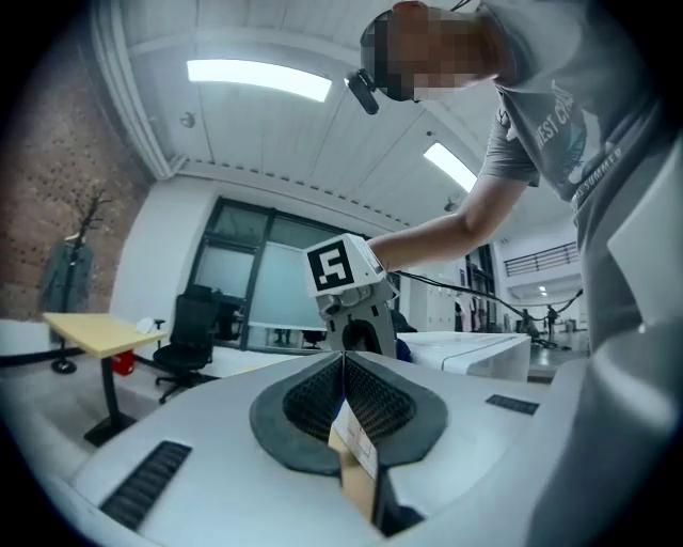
Which is the far one, the spot at pixel (x=284, y=340) or the spot at pixel (x=364, y=217)?
The spot at pixel (x=364, y=217)
Which is the far one, the spot at pixel (x=218, y=202) or the spot at pixel (x=365, y=233)?
The spot at pixel (x=365, y=233)
Say how far the spot at pixel (x=265, y=314) is from the spot at pixel (x=364, y=217). I need it in m.
2.26 m
The spot at pixel (x=265, y=314) is less than 5 m from camera, true? Write 1 for yes and 0 for no.
1
For this image, determine the depth of the spot at pixel (x=288, y=353). I need it in m.
2.21 m
How far does the spot at pixel (x=250, y=160) lie from the point of view of this shot in m?
1.84 m
